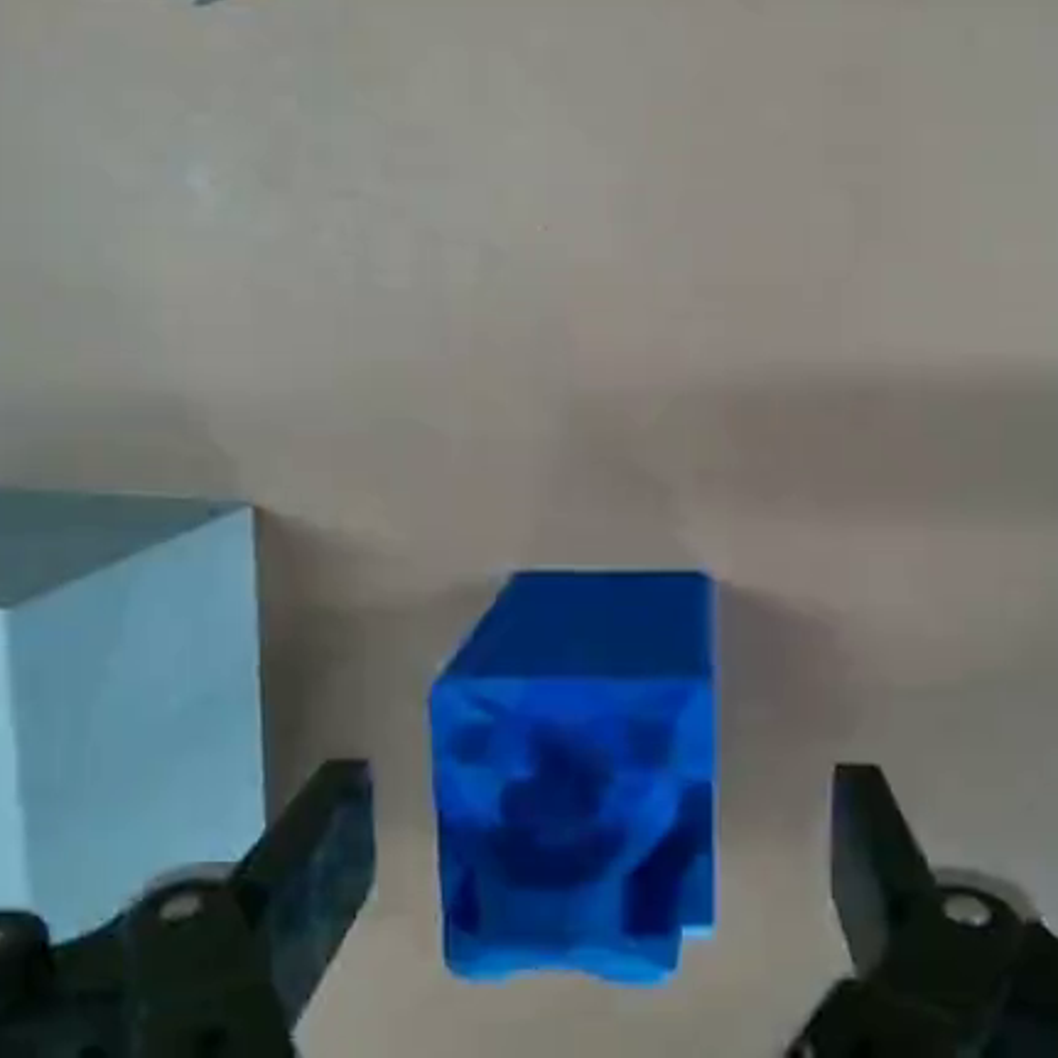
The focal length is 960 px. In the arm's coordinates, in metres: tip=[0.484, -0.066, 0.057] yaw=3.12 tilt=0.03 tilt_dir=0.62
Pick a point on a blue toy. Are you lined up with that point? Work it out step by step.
Blue toy: at (573, 769)
Going straight down, the gripper lands at: (606, 791)
Offset right in the image ≈ -0.004 m
Offset up in the image ≈ 0.008 m
Image right, in the arm's axes = (cos(yaw), sin(yaw)) = (cos(3.12), sin(3.12)) = (-1.000, 0.022)
Image up, in the arm's axes = (-sin(yaw), cos(yaw)) = (-0.022, -1.000)
Move = offset right × image right + offset up × image up = -0.004 × (-1.000, 0.022) + 0.008 × (-0.022, -1.000) = (0.004, -0.008) m
Goal = tip + move = (0.484, -0.066) + (0.004, -0.008) = (0.488, -0.074) m
Length of the move = √(0.004² + (-0.008)²) = 0.009 m
Lined up (within 0.02 m)? 0.009 < 0.02, so yes
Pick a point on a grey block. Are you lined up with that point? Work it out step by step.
Grey block: at (67, 666)
Going straight down, the gripper lands at: (606, 791)
Offset right in the image ≈ -0.087 m
Offset up in the image ≈ 0.021 m
Image right, in the arm's axes = (cos(yaw), sin(yaw)) = (cos(3.12), sin(3.12)) = (-1.000, 0.022)
Image up, in the arm's axes = (-sin(yaw), cos(yaw)) = (-0.022, -1.000)
Move = offset right × image right + offset up × image up = -0.087 × (-1.000, 0.022) + 0.021 × (-0.022, -1.000) = (0.087, -0.023) m
Goal = tip + move = (0.484, -0.066) + (0.087, -0.023) = (0.571, -0.089) m
Length of the move = √(0.087² + (-0.023)²) = 0.090 m
Lined up (within 0.02 m)? 0.090 ≥ 0.02, so no
